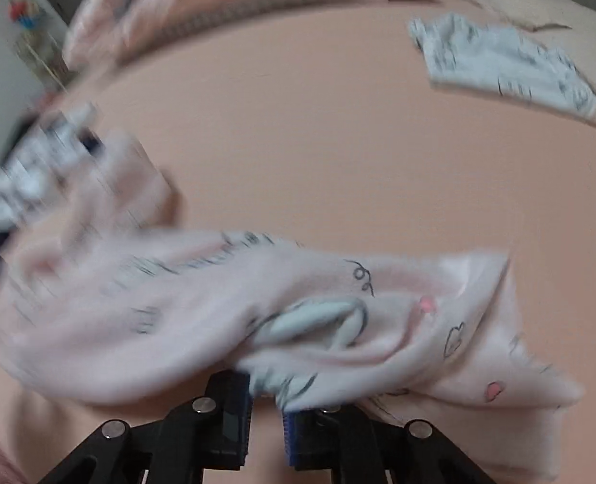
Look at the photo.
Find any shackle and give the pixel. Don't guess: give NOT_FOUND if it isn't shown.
NOT_FOUND
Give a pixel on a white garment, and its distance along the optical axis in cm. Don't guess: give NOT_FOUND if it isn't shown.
x=29, y=167, 32.9 centimetres
